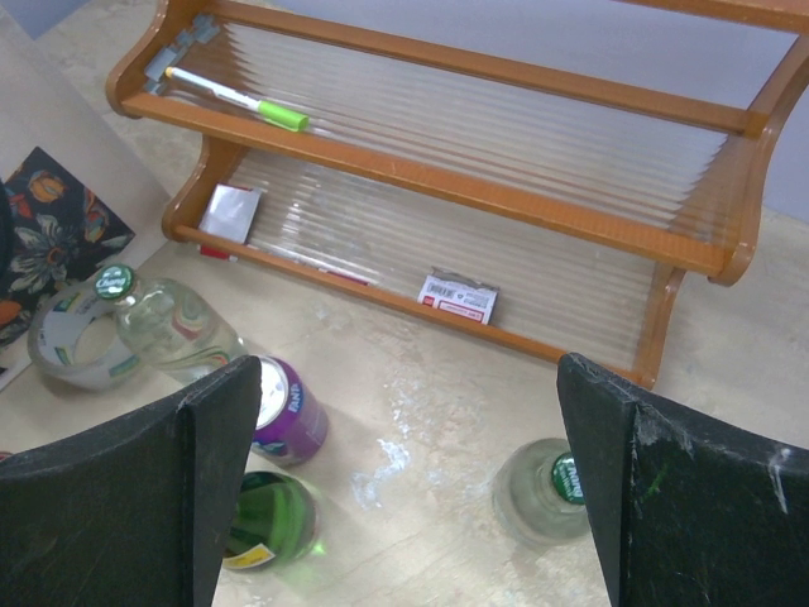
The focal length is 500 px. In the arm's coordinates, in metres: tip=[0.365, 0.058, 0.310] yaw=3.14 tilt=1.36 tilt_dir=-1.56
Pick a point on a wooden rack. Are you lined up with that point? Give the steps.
Wooden rack: at (480, 190)
Where the gripper would land if lowered vertically: (433, 488)
Offset right in the image ≈ 0.041 m
Offset up in the image ≈ 0.178 m
Image right, in the arm's axes = (cos(yaw), sin(yaw)) = (cos(3.14), sin(3.14)) = (-1.000, 0.002)
Image up, in the arm's axes = (-sin(yaw), cos(yaw)) = (-0.002, -1.000)
Move = offset right × image right + offset up × image up = 0.041 × (-1.000, 0.002) + 0.178 × (-0.002, -1.000) = (-0.041, -0.178) m
New position = tip + move = (0.365, 0.058) + (-0.041, -0.178) = (0.324, -0.120) m
Distance to move = √((-0.041)² + (-0.178)²) = 0.183 m
Lined up (within 0.02 m)? 0.183 ≥ 0.02, so no
